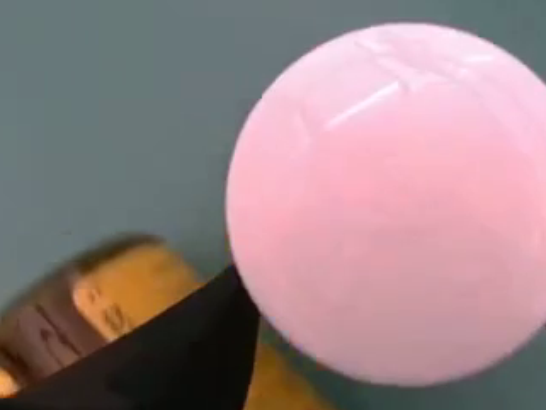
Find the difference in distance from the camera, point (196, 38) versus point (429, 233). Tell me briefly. Point (196, 38) is farther from the camera than point (429, 233) by 13.5 centimetres.
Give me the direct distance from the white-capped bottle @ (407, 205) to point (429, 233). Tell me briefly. From the white-capped bottle @ (407, 205) to point (429, 233) it is 0.5 centimetres.
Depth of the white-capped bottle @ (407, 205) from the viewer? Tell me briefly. The camera is separated from the white-capped bottle @ (407, 205) by 7.1 centimetres.
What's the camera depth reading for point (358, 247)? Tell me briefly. Point (358, 247) has a depth from the camera of 7.2 centimetres.
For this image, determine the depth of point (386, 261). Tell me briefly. From where the picture was taken, point (386, 261) is about 7.1 centimetres away.
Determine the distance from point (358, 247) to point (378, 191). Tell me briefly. The distance separating point (358, 247) and point (378, 191) is roughly 0.8 centimetres.
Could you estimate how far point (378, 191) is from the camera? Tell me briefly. The estimated depth of point (378, 191) from the camera is 7.2 centimetres.
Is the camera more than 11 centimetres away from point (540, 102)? No
